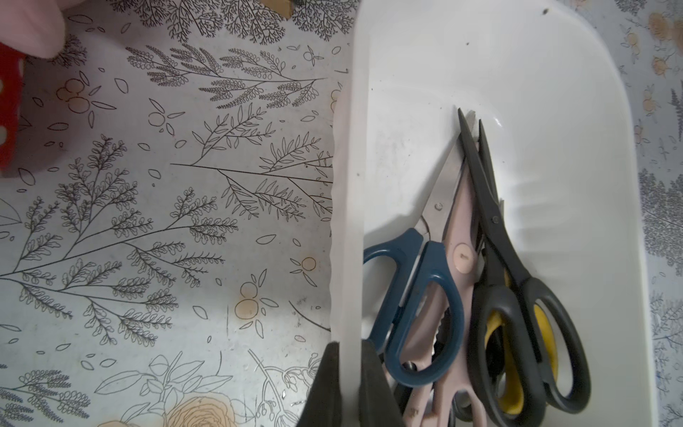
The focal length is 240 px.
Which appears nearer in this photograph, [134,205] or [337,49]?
[134,205]

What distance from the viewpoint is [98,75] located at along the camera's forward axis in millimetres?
127

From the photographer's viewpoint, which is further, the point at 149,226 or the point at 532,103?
the point at 532,103

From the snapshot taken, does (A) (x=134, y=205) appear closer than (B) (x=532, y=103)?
Yes

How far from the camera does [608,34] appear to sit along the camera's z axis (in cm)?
20.8

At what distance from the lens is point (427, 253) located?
0.456 feet

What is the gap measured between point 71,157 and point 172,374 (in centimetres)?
11.7

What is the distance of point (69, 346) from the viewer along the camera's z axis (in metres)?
0.12

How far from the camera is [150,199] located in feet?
0.42

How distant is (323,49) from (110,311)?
0.18 m

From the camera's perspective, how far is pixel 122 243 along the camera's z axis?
12.5 cm

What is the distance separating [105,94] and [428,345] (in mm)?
214

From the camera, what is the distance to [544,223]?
161 millimetres

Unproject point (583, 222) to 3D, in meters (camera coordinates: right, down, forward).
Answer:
(0.145, 0.004, 0.147)

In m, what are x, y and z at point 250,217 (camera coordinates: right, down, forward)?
(-0.055, 0.001, 0.139)

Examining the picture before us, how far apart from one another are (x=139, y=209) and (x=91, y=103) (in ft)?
0.19

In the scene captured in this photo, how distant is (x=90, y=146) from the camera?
124 mm
